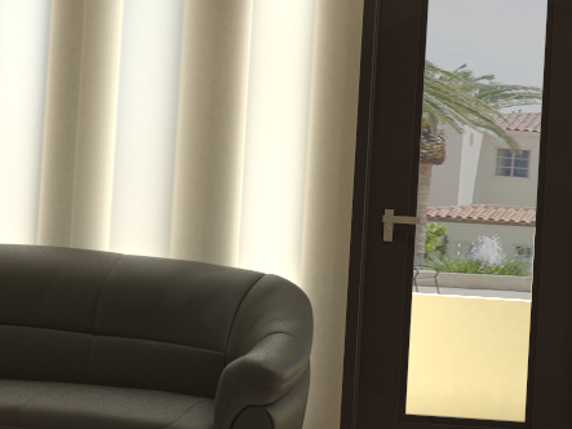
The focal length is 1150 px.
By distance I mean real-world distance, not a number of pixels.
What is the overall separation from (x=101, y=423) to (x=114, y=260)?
0.91 m

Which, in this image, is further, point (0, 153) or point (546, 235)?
point (0, 153)

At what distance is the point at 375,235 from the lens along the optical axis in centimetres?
468

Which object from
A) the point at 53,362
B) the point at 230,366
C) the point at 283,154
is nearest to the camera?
the point at 230,366

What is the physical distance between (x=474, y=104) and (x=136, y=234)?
1.49 metres

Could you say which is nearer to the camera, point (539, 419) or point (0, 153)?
point (539, 419)

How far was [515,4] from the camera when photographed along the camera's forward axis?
4608 mm

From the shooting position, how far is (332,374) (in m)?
4.67

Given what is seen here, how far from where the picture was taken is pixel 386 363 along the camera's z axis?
184 inches

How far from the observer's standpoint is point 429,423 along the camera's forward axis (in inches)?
183

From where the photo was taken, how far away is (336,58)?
4.67 m

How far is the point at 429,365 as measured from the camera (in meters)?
4.67

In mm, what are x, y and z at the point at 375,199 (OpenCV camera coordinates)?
(365, -61, 4680)

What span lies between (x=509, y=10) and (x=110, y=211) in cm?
184

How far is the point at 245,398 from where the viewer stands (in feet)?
12.1

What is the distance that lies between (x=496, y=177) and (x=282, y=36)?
41.3 inches

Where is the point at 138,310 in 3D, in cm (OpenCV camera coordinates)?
(-54, 36, 438)

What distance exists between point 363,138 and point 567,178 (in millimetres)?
846

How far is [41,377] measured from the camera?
4.42m

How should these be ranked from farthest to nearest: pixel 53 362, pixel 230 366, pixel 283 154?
pixel 283 154, pixel 53 362, pixel 230 366

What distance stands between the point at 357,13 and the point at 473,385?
1591mm

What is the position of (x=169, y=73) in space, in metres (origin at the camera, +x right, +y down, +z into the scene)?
(-0.47, -0.58, 4.80)
